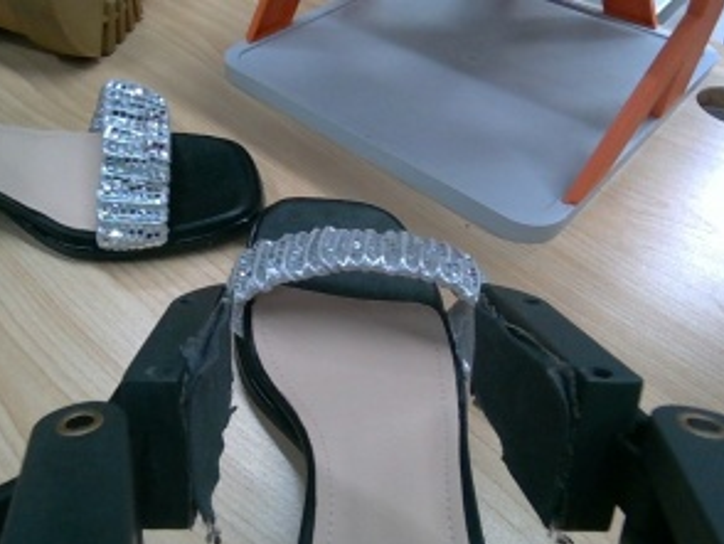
Tell me how far into the scene the matching sandal near <129, 190> sits, measured from the camera. Roughly is fine.
roughly 232 mm
how wide would u say the silver strap near <131, 116> is
Roughly is fine.
roughly 28 mm
How far does the matching sandal near <129, 190> sit from the silver strap near <131, 116>? Roughly is fine.
roughly 40 mm
